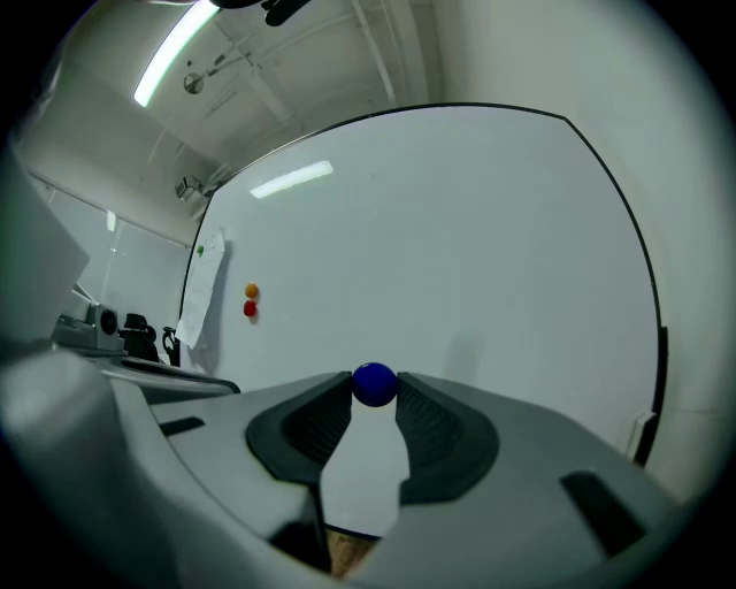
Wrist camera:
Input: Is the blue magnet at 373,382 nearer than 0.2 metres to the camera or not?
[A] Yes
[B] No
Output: A
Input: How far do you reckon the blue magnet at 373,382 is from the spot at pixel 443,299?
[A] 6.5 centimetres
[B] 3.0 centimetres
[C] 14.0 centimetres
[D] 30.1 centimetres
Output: C
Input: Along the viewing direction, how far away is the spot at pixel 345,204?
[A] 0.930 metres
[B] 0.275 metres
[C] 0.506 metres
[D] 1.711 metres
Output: B
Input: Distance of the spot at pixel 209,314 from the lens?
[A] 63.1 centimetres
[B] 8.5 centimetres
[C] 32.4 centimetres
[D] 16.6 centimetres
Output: C
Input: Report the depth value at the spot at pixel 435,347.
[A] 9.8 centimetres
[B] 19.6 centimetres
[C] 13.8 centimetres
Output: B
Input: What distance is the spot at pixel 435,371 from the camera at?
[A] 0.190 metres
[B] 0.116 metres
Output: A
